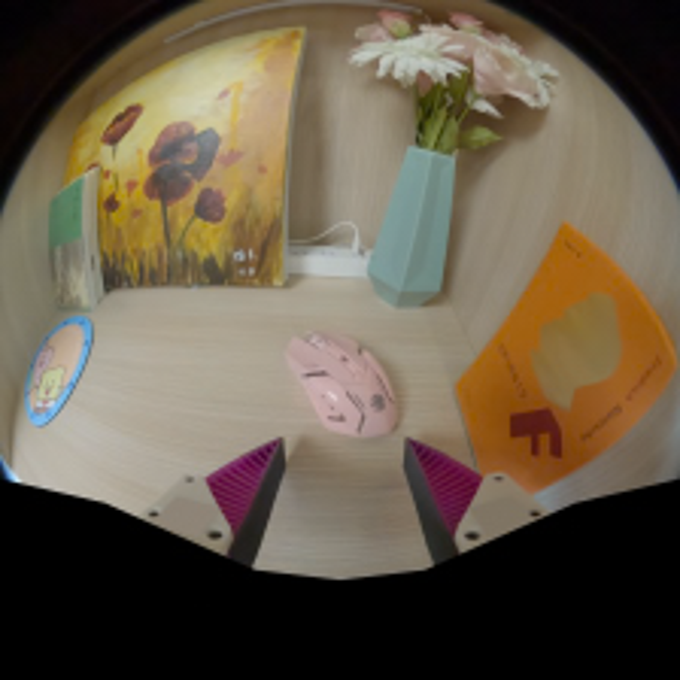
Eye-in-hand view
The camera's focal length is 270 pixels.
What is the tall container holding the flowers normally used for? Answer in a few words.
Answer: Holding and displaying flowers
In this picture, how far from the camera is the desk near [183, 396]?
Answer: 215 millimeters
I'm wondering how far the teal vase near [417, 220] is from the surface at [438, 532].
Answer: 262 millimeters
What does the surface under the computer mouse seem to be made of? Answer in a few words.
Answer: Light-coloured wood or wood laminate
Give the 3D distance separating the flower painting near [189, 168] and the orange card near [563, 359].
Answer: 413 millimeters
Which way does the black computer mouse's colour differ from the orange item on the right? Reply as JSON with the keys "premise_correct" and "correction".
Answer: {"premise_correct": false, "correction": "The computer mouse is pink, not black; the item on the right is orange."}
Depth estimate for the mouse near [344, 384], please.
Answer: 203 millimeters
